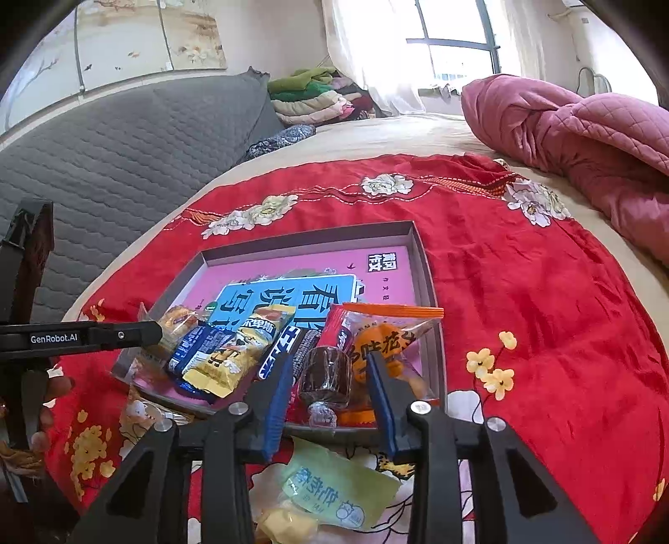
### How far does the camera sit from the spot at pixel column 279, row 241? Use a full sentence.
The image puts the spot at pixel column 279, row 241 at a depth of 31.8 centimetres.

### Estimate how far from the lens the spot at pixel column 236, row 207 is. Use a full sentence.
The estimated depth of the spot at pixel column 236, row 207 from the camera is 52.4 centimetres.

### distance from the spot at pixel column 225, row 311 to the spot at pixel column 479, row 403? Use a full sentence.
The direct distance between the spot at pixel column 225, row 311 and the spot at pixel column 479, row 403 works out to 25.9 centimetres.

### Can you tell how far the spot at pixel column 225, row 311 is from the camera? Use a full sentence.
The camera is separated from the spot at pixel column 225, row 311 by 27.0 centimetres.

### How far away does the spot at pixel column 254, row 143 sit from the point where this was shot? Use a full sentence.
In camera coordinates, the spot at pixel column 254, row 143 has a depth of 114.5 centimetres.

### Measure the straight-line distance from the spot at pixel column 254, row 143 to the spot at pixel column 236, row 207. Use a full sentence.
distance from the spot at pixel column 254, row 143 to the spot at pixel column 236, row 207 is roughly 88.1 centimetres

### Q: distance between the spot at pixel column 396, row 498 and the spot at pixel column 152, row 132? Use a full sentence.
The 3D distance between the spot at pixel column 396, row 498 and the spot at pixel column 152, row 132 comes to 113.4 centimetres.

